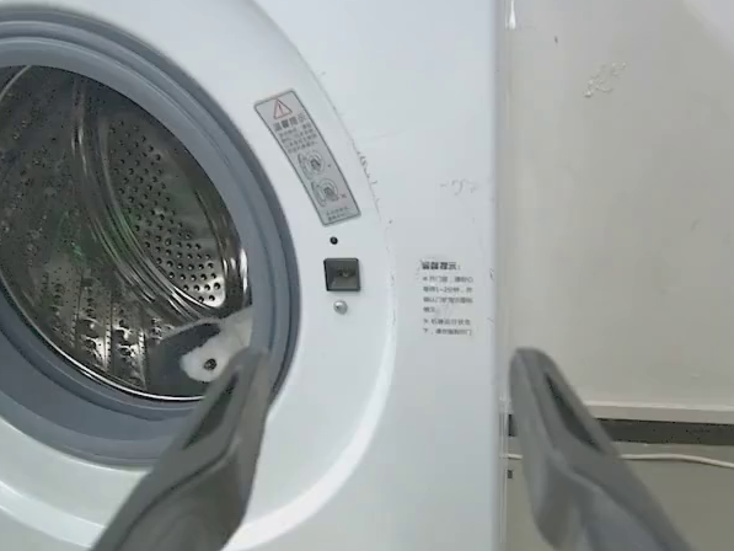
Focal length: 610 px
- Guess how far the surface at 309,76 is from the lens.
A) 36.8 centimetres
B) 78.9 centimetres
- A)
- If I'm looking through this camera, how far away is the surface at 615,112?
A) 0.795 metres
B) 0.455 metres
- A)
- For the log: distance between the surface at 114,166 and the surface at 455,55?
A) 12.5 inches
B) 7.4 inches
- A)
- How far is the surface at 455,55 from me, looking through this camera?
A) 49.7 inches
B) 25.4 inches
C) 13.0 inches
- C)
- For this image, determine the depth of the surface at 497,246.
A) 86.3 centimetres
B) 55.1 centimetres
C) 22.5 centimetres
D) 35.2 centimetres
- D)
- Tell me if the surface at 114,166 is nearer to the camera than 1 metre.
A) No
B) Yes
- B)
